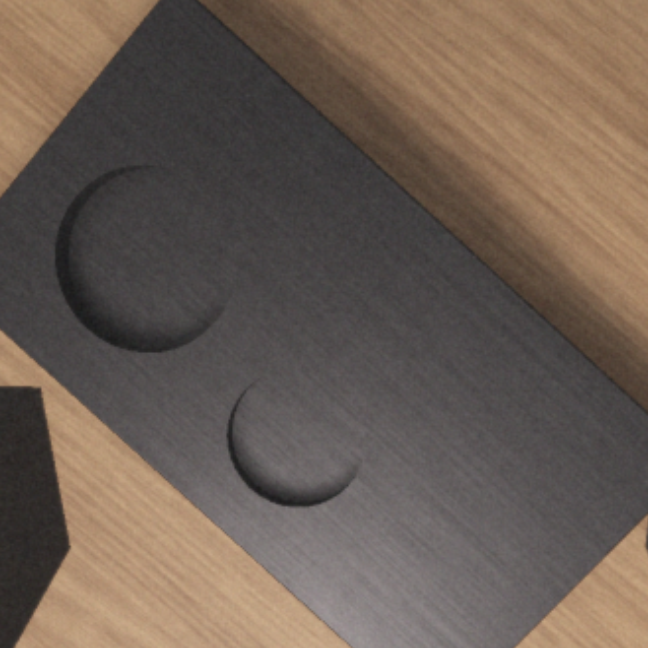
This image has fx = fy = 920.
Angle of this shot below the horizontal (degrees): 79 degrees
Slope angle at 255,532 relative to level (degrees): 0 degrees
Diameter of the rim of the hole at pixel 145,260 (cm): 4 cm
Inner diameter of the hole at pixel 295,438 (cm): 3 cm
